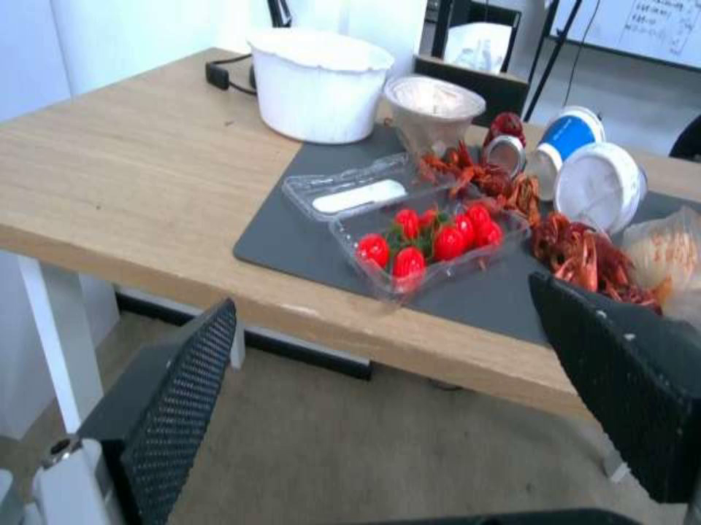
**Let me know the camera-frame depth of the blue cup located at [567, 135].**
about 48 cm

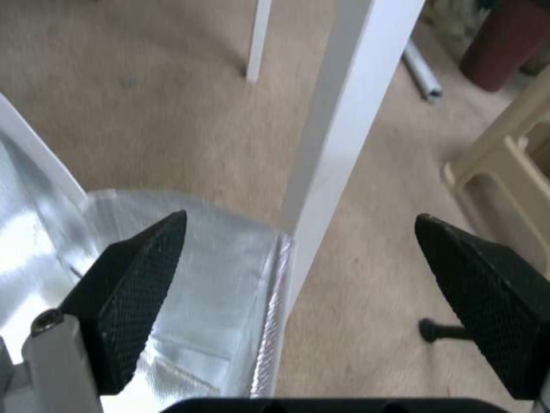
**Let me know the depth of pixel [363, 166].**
about 60 cm

